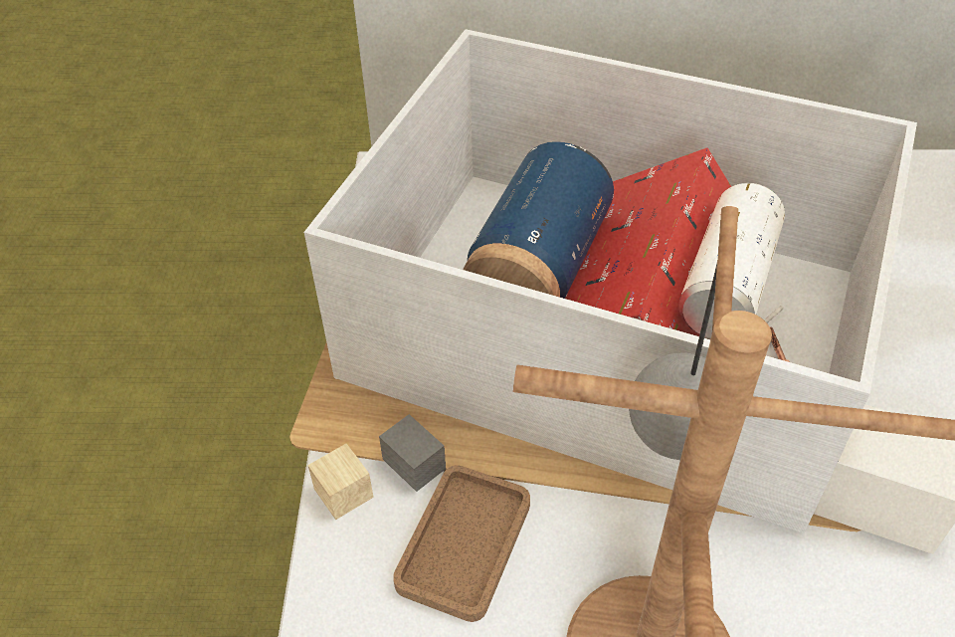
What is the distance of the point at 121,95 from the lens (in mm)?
2735

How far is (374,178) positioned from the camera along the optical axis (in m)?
0.760

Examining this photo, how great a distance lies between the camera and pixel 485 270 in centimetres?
69.3

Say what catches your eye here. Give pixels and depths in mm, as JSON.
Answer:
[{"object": "box", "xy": [893, 488], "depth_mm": 658}, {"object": "can", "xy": [749, 256], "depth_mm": 667}]

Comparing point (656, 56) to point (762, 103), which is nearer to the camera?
point (762, 103)

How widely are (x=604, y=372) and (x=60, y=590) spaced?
1.397m

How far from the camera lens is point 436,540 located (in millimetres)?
705

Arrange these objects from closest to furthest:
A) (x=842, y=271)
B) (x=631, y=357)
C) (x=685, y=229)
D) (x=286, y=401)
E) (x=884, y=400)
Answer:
1. (x=631, y=357)
2. (x=685, y=229)
3. (x=884, y=400)
4. (x=842, y=271)
5. (x=286, y=401)

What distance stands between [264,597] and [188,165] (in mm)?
1292

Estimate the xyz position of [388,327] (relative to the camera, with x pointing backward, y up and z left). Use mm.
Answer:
(-730, -7, 69)

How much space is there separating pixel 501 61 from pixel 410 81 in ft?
0.968

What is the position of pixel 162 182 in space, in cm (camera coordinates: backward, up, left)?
(-246.0, 35.6, 82.5)

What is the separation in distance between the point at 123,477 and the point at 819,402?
1566mm

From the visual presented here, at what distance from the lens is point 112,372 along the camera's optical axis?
2027mm

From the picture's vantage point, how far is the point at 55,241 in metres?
2.314

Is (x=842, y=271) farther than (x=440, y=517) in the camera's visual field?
Yes

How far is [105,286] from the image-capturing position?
2.206 m

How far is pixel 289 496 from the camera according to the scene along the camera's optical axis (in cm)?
181.1
